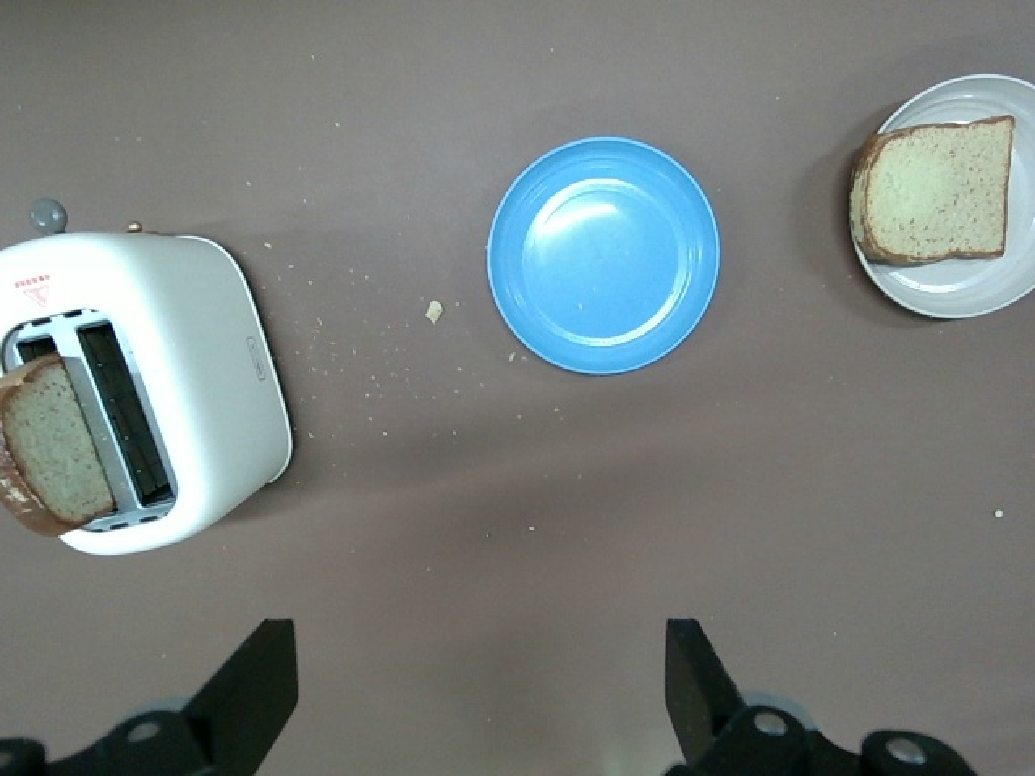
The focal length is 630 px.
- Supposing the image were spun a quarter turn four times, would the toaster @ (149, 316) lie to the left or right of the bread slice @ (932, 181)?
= left
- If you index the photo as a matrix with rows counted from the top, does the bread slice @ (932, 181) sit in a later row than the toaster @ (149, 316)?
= no
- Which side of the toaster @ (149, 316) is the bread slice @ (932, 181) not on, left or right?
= left
